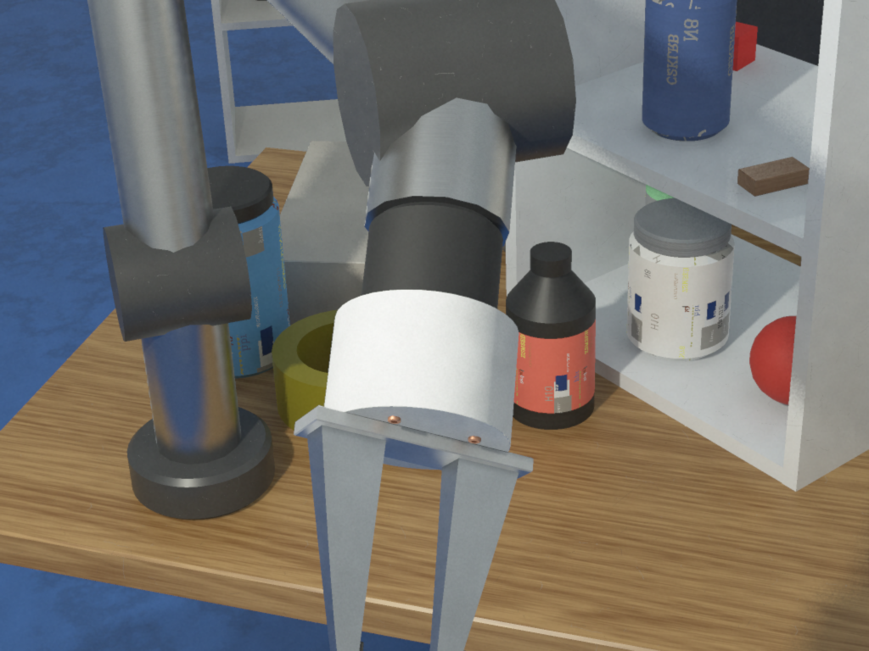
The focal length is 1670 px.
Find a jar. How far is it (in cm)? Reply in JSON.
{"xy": [679, 280], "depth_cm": 123.8}
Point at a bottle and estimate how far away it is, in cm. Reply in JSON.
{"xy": [553, 342], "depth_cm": 119.1}
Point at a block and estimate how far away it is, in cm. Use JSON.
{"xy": [773, 176], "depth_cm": 111.7}
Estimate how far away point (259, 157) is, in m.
1.656
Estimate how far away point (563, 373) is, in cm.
120.6
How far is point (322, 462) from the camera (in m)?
0.621
